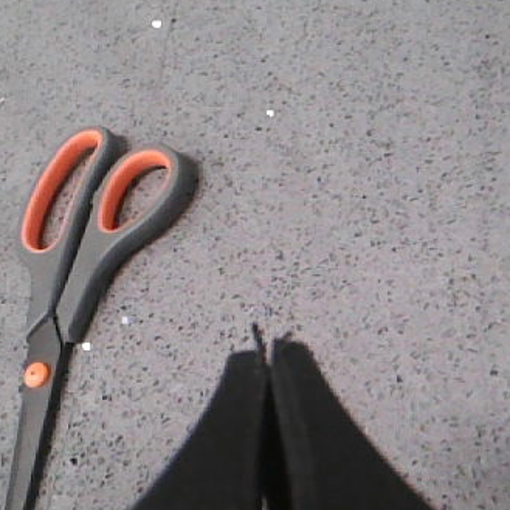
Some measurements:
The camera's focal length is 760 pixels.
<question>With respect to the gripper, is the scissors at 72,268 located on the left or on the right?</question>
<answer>left</answer>
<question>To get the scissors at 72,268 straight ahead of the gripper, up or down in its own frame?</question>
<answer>down</answer>
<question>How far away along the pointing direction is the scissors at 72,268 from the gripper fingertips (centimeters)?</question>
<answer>18.7</answer>
